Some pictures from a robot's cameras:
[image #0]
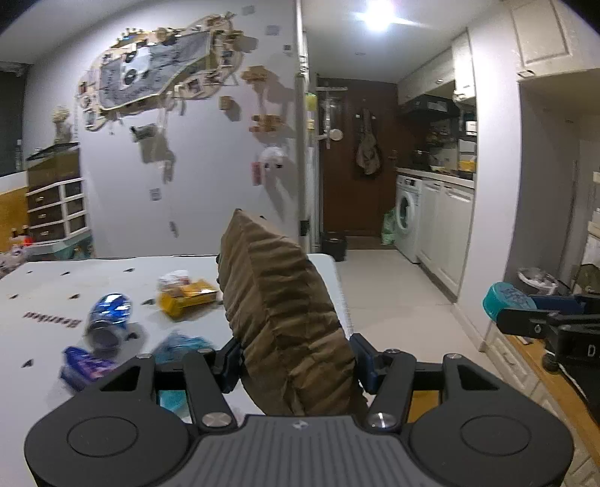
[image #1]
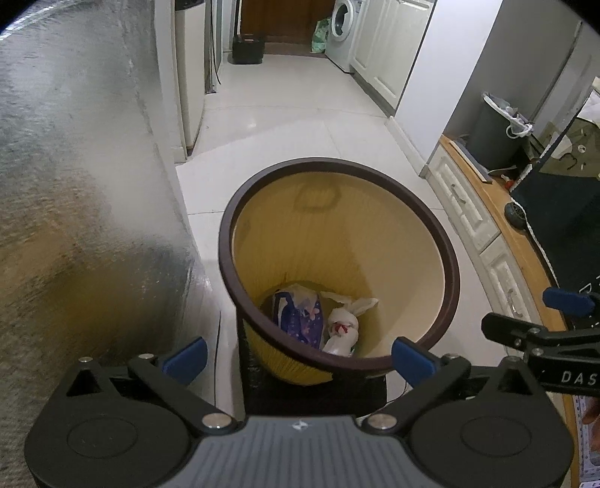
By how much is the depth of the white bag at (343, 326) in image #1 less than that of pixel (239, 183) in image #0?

69.9 centimeters

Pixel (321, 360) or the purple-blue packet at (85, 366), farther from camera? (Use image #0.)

The purple-blue packet at (85, 366)

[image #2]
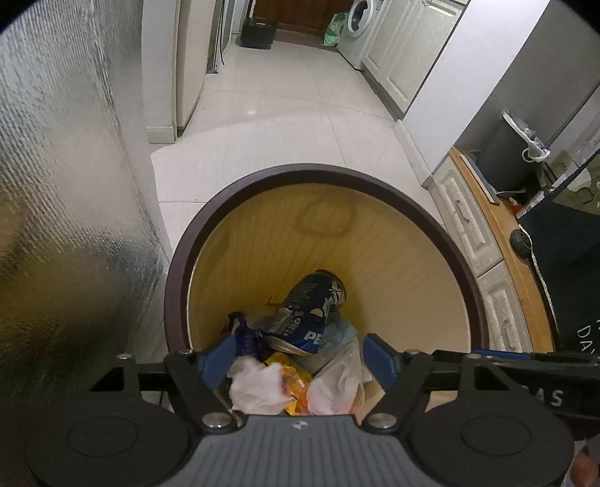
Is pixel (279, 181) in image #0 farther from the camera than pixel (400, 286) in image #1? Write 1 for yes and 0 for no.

1

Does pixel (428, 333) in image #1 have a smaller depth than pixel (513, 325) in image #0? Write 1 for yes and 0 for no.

0

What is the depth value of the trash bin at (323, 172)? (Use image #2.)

~22.9 centimeters

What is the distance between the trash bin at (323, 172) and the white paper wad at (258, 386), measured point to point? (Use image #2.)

~21.9 centimeters

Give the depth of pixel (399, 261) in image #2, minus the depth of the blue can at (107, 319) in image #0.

-4.5 centimeters

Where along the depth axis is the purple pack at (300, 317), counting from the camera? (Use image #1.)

~40.9 centimeters

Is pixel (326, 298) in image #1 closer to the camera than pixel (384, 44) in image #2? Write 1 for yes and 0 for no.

1

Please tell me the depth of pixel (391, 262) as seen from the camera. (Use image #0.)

~268.1 centimeters

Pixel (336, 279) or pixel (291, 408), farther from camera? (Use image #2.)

Pixel (336, 279)

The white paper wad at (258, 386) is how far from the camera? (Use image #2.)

~27.5 centimeters

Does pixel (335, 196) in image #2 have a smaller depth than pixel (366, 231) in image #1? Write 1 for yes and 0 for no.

1

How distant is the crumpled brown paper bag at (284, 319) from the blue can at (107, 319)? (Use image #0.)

~35.5 centimeters

